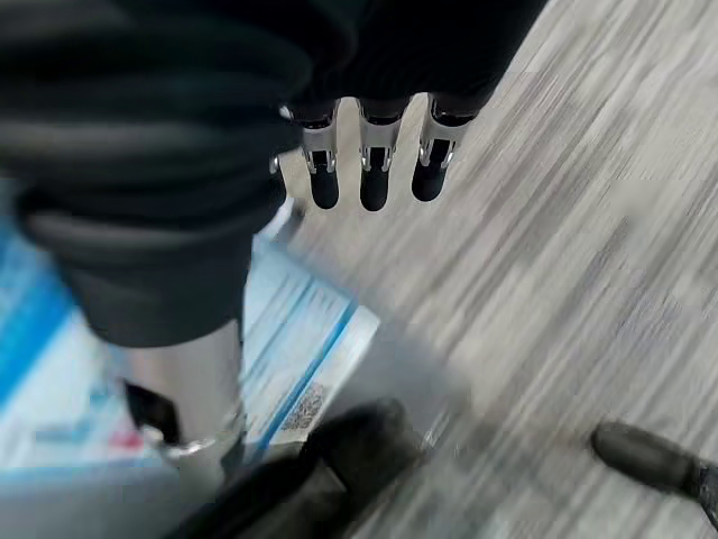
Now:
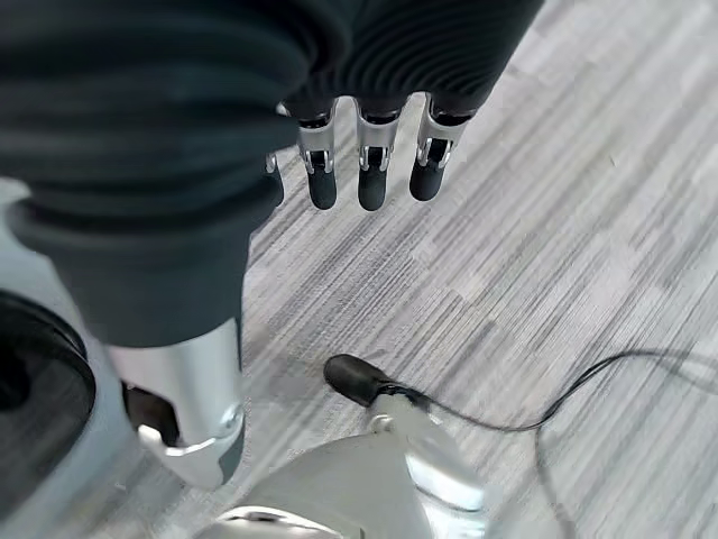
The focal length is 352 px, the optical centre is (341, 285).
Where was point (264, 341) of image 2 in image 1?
[501, 415]
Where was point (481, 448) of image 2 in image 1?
out of view
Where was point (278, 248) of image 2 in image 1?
[498, 307]
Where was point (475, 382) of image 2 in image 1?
out of view
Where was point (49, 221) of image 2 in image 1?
on the gripper
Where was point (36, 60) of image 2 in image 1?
on the gripper
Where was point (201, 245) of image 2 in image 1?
on the gripper
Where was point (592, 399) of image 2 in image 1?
out of view
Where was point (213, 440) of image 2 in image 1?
on the gripper
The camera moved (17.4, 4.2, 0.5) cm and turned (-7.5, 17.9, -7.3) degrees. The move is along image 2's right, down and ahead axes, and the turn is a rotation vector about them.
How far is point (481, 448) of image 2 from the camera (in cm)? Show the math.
Match in image 1: out of view, so can't triangulate
Estimated depth ≈ 60.1 cm
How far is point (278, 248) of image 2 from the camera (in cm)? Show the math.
Match in image 1: (498, 307)
Lens distortion: small
Corrected for the turn = (498, 307) rotated by (7.5, -17.9, 7.3) degrees = (378, 272)
Parallax in x = 378 − 278 = 100 px
Pixels from centre = 378 − 341 = 37 px
Depth = (focal length × move right − pixels from centre × move ahead) / parallax = (352 × 17.4 − 37 × 0.5) / 100 = (6124.8 − 18.5) / 100 = 6106.3 / 100 = 61.1 cm
